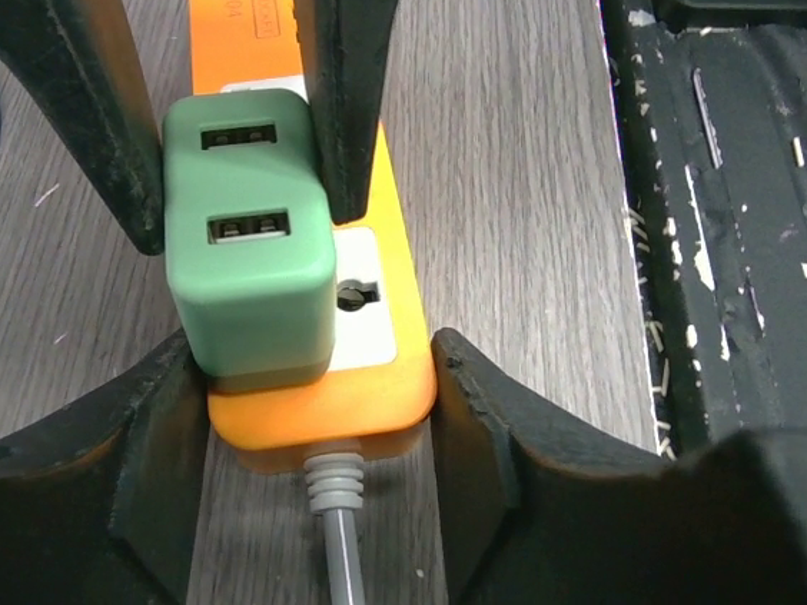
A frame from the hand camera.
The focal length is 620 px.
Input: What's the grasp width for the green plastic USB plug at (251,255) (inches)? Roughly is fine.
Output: It measures about 1 in.
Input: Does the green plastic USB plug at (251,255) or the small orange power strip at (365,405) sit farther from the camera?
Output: The small orange power strip sits farther back.
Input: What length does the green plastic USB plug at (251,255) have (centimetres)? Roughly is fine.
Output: 5 cm.
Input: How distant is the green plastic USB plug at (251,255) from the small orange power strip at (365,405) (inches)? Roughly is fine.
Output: They're about 2 in apart.
